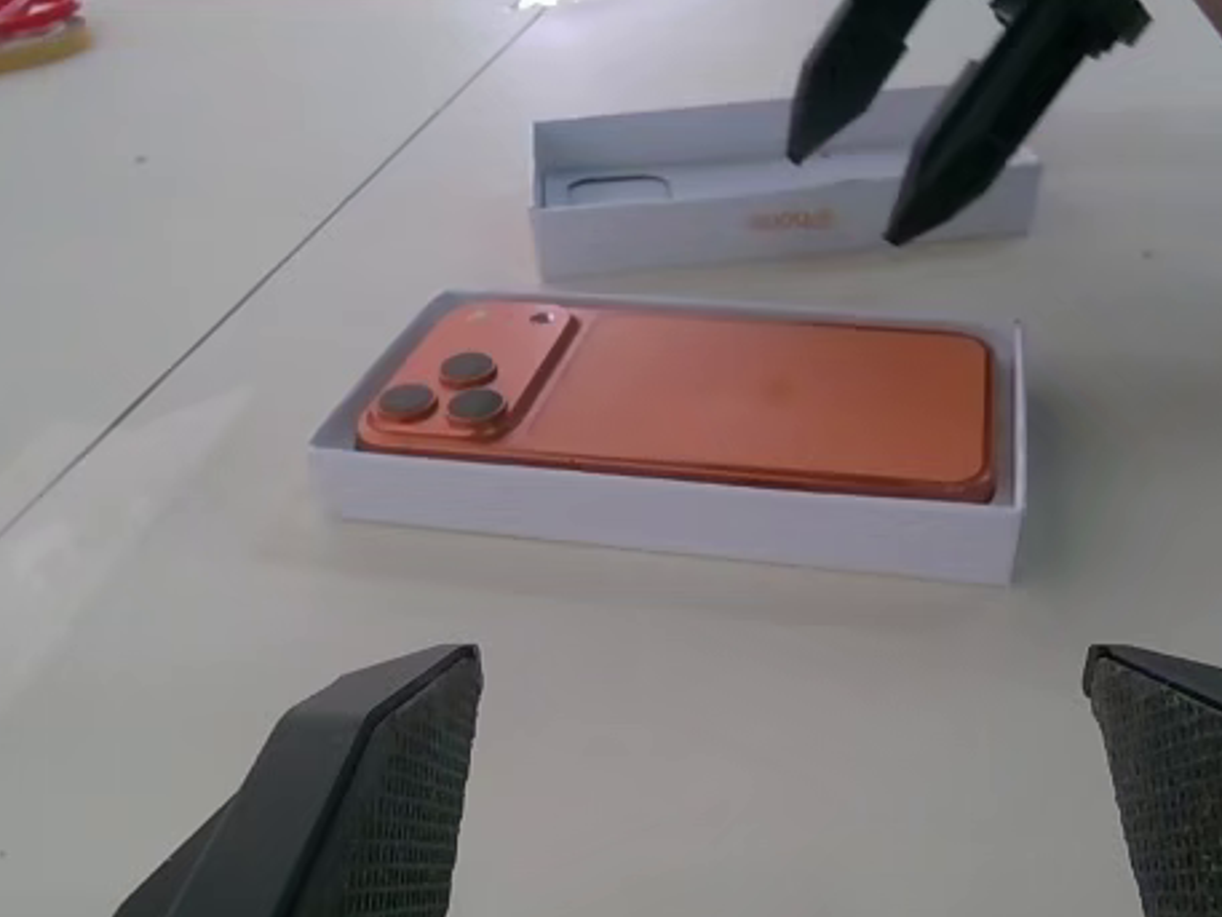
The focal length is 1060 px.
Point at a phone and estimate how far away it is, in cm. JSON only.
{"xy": [771, 402], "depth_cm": 26.4}
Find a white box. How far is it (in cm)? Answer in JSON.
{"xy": [782, 528], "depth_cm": 24.3}
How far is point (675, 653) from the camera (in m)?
0.233
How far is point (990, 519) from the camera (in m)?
0.230
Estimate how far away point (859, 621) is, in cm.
23.8
